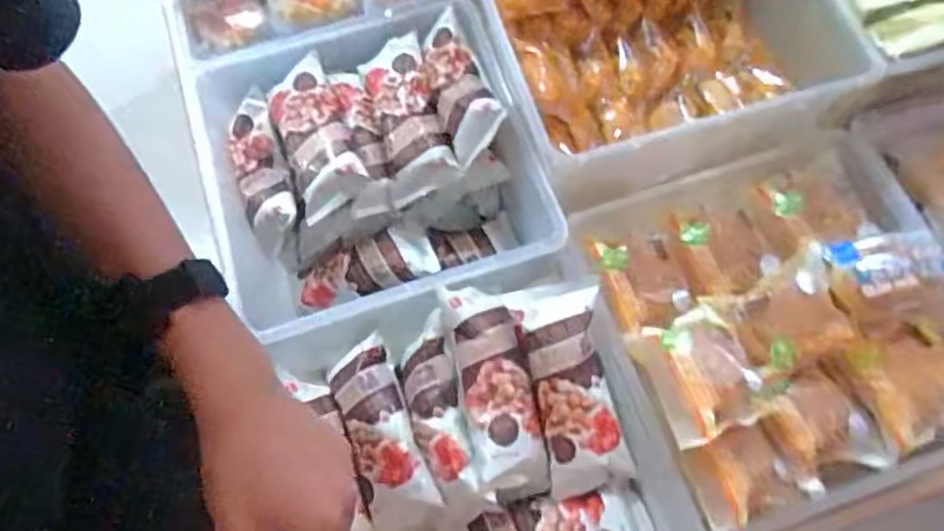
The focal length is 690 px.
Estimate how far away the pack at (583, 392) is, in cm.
54.3
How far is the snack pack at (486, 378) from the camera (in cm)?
55.7
